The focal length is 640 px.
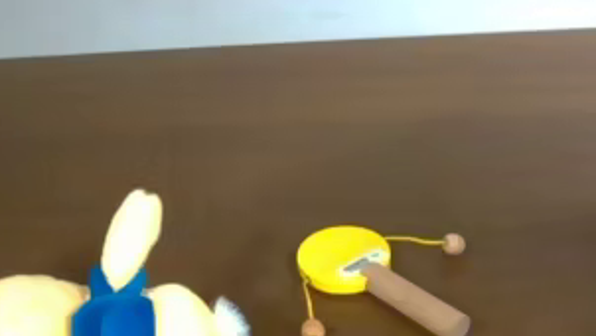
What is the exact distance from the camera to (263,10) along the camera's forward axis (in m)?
0.617

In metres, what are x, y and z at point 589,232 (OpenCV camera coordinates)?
(0.159, 0.036, 0.371)

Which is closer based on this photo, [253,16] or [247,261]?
[247,261]

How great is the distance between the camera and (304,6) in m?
0.613

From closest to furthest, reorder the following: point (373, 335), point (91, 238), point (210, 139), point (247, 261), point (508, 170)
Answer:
point (373, 335), point (247, 261), point (91, 238), point (508, 170), point (210, 139)

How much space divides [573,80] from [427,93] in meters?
0.111

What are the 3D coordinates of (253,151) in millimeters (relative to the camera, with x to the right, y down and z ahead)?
(-33, -12, 466)

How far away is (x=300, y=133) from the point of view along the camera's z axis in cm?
48.3

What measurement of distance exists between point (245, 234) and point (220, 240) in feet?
0.052

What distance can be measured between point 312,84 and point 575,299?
0.291 m

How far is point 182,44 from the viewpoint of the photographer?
0.640 meters

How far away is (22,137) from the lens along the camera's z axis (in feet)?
1.671

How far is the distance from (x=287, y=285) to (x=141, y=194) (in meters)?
0.103

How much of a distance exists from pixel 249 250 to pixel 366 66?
259 mm

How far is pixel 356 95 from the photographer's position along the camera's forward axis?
1.739 ft

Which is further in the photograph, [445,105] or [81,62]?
[81,62]

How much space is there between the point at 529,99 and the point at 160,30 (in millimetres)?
343

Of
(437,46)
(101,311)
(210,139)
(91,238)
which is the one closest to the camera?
(101,311)

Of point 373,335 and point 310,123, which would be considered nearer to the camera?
point 373,335

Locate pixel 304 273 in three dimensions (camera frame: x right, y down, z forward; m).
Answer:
(0.003, 0.056, 0.340)

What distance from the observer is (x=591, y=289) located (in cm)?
33.4

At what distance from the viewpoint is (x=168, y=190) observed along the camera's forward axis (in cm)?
42.9

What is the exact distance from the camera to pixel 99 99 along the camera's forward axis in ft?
1.827
